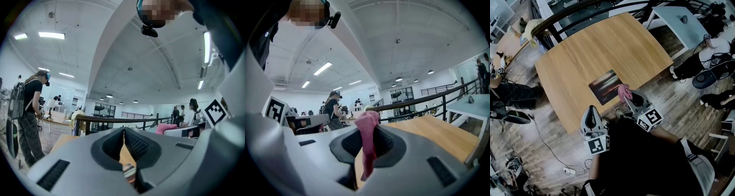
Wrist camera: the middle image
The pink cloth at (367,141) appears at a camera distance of 8.8 cm.
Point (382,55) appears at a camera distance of 273.6 cm.
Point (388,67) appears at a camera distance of 399.7 cm.
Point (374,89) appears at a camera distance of 558.2 cm.
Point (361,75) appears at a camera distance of 499.5 cm.
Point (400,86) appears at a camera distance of 588.0 cm.
